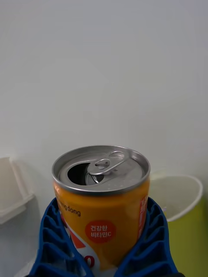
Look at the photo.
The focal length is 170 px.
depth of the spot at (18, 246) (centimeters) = 112.3
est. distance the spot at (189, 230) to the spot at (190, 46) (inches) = 13.2
